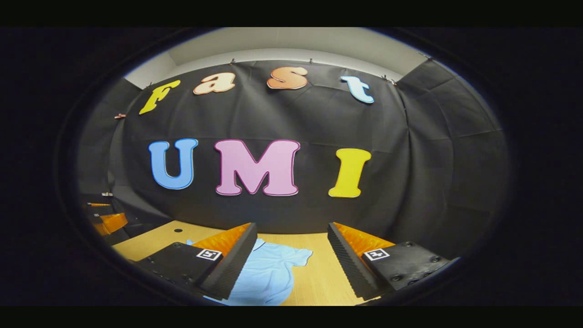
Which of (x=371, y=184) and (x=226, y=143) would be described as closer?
(x=226, y=143)

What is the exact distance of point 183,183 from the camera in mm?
556

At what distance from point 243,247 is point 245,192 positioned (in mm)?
534

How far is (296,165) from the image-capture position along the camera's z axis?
1.939ft

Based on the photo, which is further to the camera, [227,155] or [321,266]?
[227,155]

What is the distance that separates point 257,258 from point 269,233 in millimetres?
221

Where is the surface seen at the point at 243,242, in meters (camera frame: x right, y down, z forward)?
(-0.041, 0.066, 0.099)

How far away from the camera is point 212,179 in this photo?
577 millimetres

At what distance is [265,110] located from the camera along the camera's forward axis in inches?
21.08

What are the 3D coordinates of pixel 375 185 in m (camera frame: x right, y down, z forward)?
(0.464, 0.063, 0.652)

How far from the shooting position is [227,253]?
0.246 ft

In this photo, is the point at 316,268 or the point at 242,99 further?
the point at 242,99

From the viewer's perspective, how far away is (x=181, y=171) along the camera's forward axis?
53.8cm

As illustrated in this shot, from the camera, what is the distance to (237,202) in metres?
0.608

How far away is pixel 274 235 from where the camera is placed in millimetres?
721

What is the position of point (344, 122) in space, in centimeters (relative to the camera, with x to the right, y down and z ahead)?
(24.4, -27.4, 56.0)

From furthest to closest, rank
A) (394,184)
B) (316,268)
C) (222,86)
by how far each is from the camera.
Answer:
(394,184)
(222,86)
(316,268)

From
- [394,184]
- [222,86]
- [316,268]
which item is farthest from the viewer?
[394,184]

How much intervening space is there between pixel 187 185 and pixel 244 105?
1.786 ft

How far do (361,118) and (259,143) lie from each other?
51.2 cm

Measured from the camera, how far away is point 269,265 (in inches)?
17.23

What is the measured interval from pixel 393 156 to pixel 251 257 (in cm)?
92.7

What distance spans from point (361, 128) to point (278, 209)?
1.977 ft
